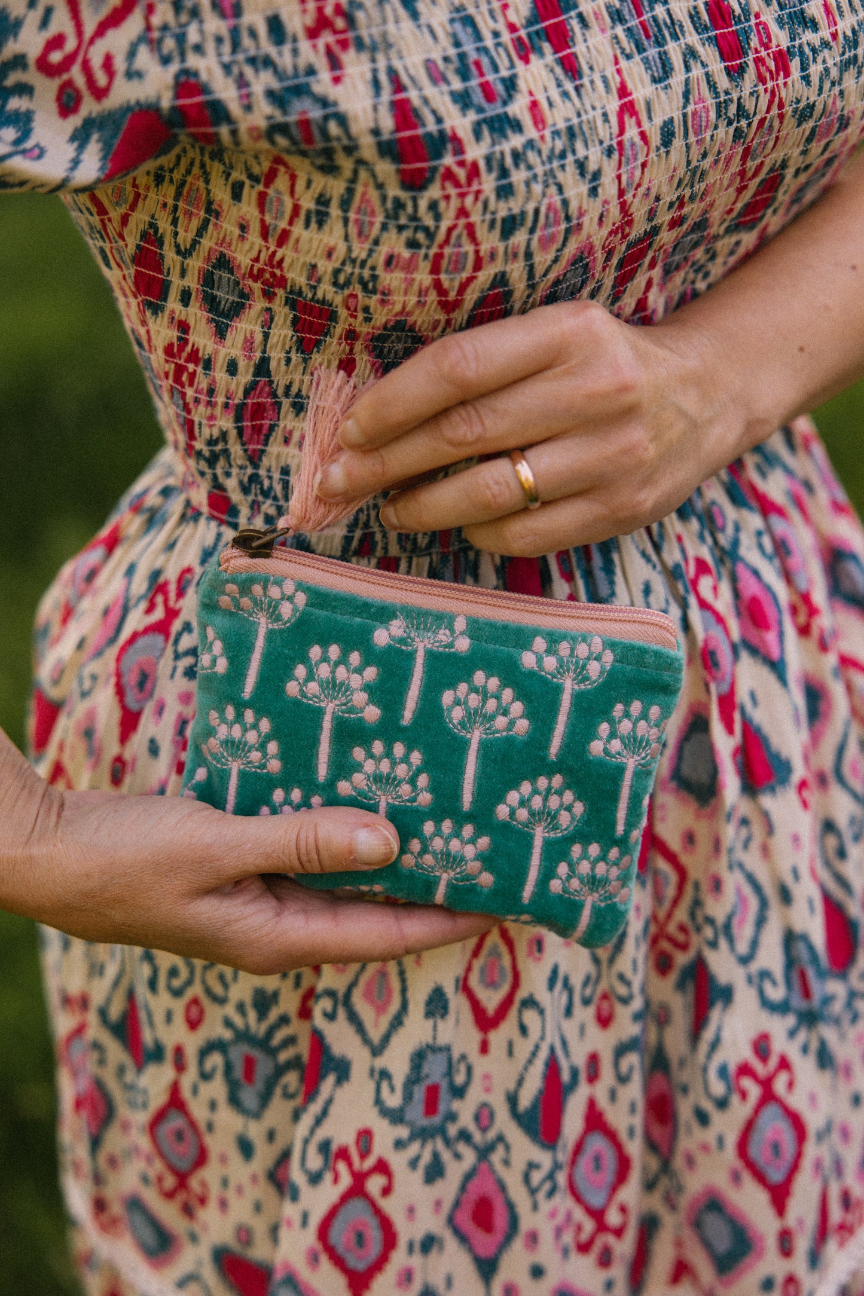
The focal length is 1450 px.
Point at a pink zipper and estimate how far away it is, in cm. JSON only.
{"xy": [456, 596], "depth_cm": 43.2}
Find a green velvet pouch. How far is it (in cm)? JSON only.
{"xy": [437, 730], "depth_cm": 43.4}
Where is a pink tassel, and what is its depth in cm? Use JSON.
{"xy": [321, 452], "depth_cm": 42.2}
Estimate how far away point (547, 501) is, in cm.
43.2
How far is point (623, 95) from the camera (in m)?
0.403
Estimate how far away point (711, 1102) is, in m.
0.492
